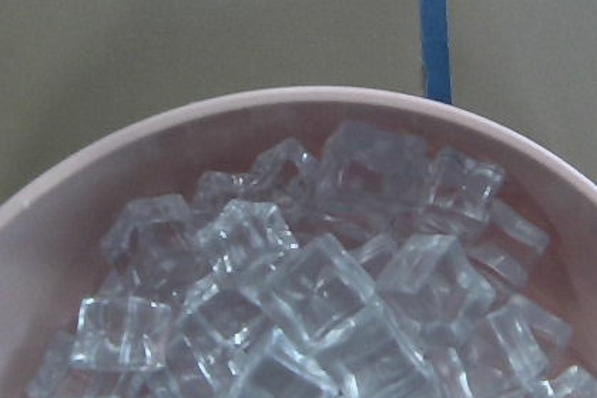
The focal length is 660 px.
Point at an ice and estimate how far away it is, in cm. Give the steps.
Pixel: (120, 337)
Edges: (76, 333), (167, 333)
Size in the image = 167 - 76 = 91 px
Actual size ≈ 2.4 cm
Distance = focal length * actual size / size in the image = 660 * 2.4 / 91 = 17.4 cm
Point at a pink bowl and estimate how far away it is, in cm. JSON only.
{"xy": [13, 284], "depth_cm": 16.4}
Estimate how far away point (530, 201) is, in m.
0.182
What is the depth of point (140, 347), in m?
0.182
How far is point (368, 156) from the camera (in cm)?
17.6
